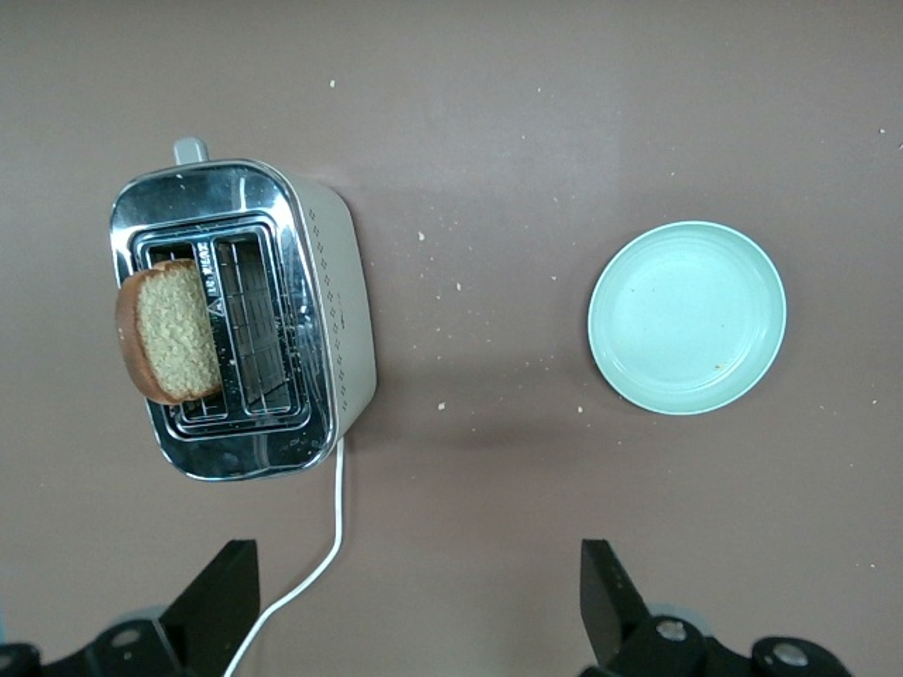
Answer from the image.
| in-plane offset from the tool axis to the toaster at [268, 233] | left by 12.8 centimetres, then up by 12.3 centimetres |
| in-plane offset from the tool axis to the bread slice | left by 20.0 centimetres, then up by 4.2 centimetres |
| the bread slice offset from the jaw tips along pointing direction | 23.4 centimetres |
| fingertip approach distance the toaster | 24.8 centimetres |
